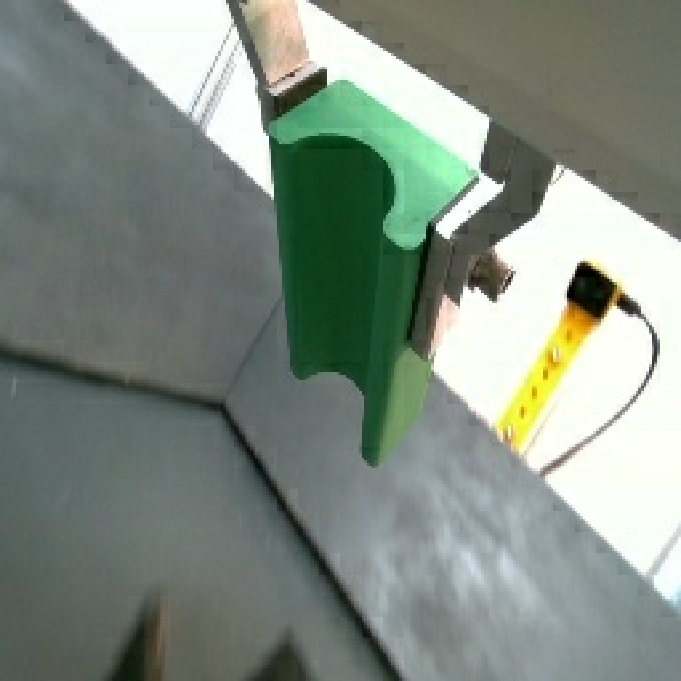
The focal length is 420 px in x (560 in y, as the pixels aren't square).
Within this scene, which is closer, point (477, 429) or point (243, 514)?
point (243, 514)

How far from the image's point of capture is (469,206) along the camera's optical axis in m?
0.103

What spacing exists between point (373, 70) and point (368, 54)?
0.033m

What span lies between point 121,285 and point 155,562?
174 millimetres

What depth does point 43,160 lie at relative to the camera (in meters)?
0.286

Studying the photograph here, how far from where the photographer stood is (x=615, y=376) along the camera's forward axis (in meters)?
0.460

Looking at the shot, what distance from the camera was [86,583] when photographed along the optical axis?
0.635ft

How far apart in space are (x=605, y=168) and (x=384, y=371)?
0.083 m

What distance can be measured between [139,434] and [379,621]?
0.204 meters

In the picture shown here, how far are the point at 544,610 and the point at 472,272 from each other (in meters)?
0.299

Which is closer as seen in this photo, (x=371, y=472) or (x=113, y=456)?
(x=113, y=456)

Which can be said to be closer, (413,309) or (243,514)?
(413,309)

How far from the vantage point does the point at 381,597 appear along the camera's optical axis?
31.6 centimetres

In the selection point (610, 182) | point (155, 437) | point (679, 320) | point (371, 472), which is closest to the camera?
point (610, 182)

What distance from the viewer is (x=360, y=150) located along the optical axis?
0.421ft

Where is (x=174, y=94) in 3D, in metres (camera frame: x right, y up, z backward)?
(-0.342, 0.403, -0.892)

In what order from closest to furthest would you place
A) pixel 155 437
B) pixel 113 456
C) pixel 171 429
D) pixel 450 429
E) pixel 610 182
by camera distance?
pixel 610 182 < pixel 113 456 < pixel 155 437 < pixel 171 429 < pixel 450 429

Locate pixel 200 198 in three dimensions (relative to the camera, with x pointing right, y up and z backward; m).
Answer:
(-0.130, 0.108, -0.410)

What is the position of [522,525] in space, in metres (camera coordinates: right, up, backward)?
(0.165, -0.118, -0.359)

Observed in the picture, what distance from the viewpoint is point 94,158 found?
1.043 feet

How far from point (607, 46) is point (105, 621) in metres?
0.229

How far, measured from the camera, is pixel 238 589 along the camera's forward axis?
25.8cm

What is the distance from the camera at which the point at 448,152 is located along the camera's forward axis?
123mm
